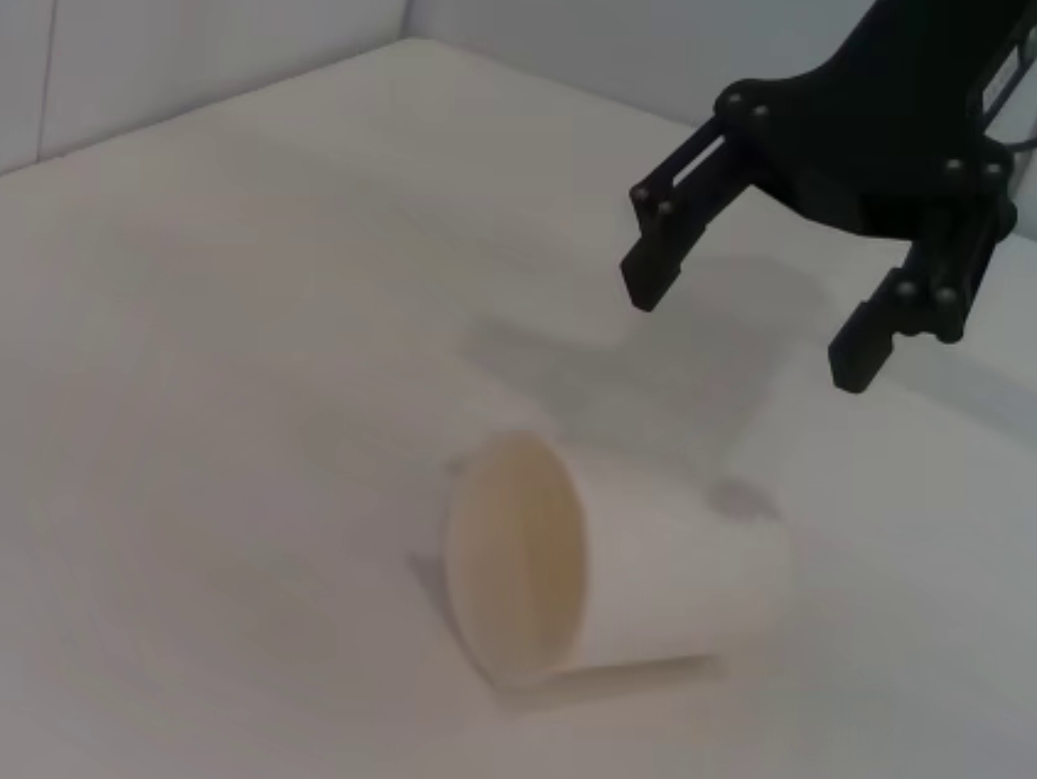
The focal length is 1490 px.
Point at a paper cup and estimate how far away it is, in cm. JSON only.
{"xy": [590, 559], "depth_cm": 41.7}
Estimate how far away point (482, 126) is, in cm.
87.4
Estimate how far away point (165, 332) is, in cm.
58.1
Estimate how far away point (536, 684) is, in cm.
43.9
